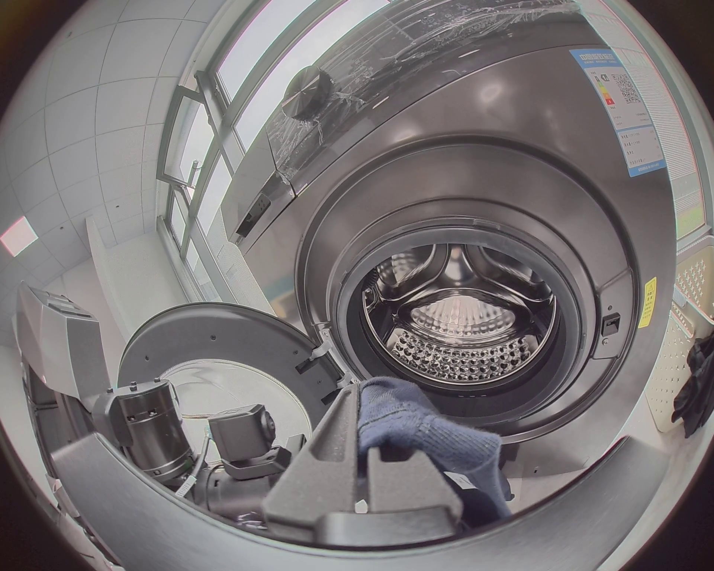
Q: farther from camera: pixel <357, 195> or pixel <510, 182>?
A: Pixel <357, 195>
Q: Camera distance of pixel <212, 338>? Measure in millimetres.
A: 237 mm
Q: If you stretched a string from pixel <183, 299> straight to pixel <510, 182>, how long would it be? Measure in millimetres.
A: 4186 mm
